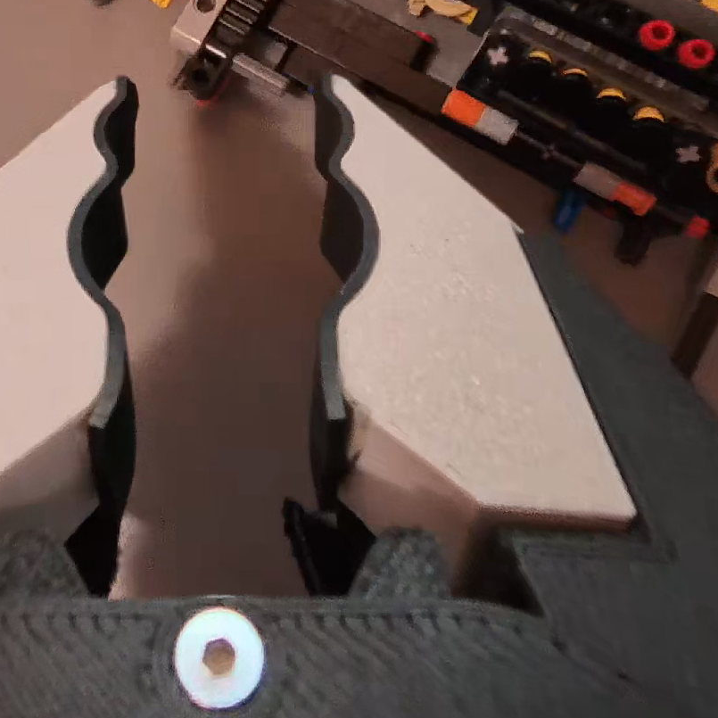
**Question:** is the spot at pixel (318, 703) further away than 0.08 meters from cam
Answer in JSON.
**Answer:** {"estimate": false}

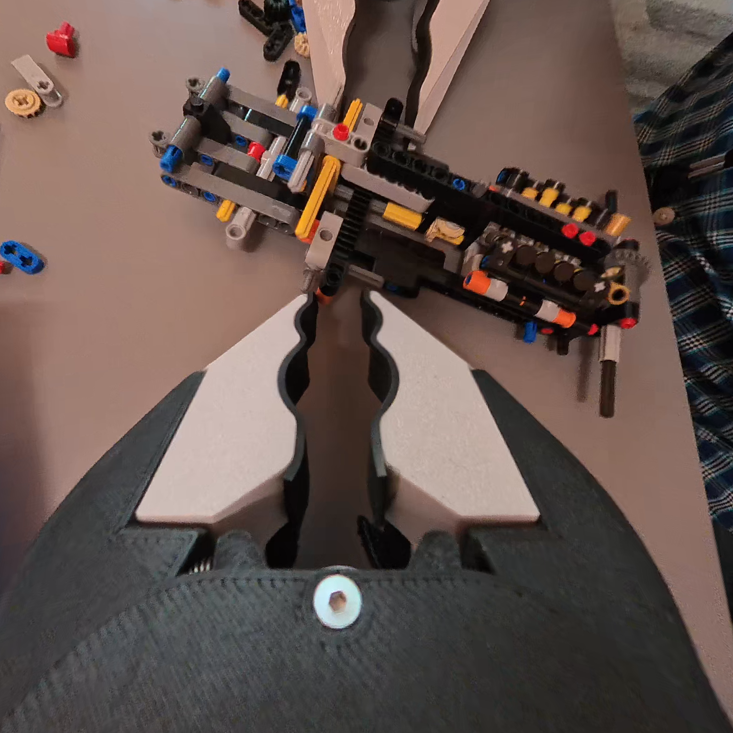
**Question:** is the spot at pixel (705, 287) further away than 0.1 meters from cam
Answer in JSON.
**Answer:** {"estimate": true}

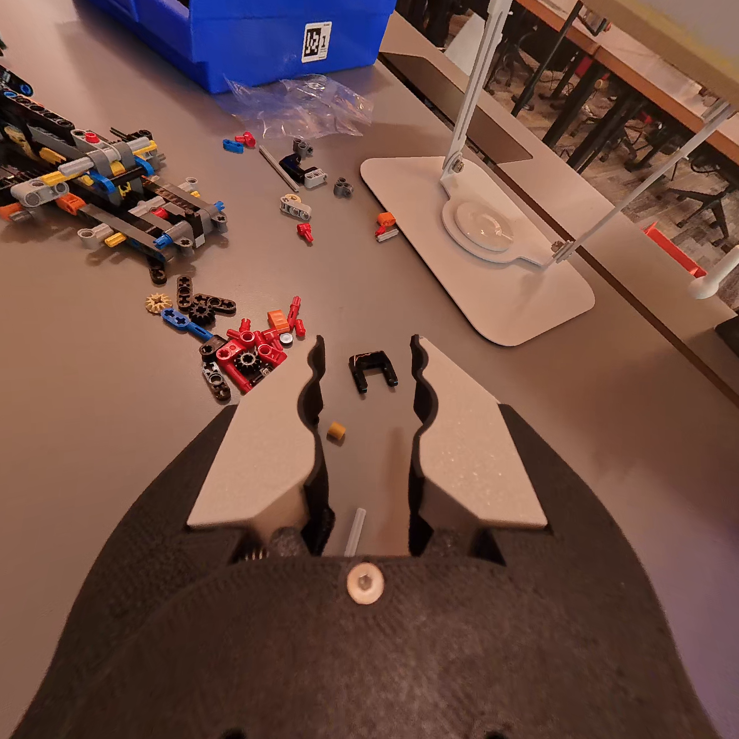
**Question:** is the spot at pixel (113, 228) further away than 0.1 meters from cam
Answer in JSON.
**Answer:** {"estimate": true}

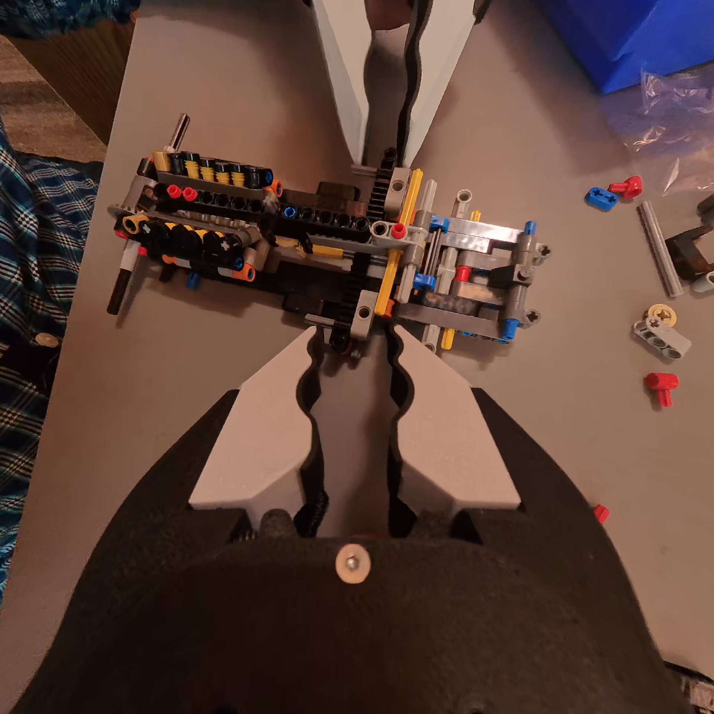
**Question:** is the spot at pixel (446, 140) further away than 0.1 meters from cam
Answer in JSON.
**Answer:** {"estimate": true}

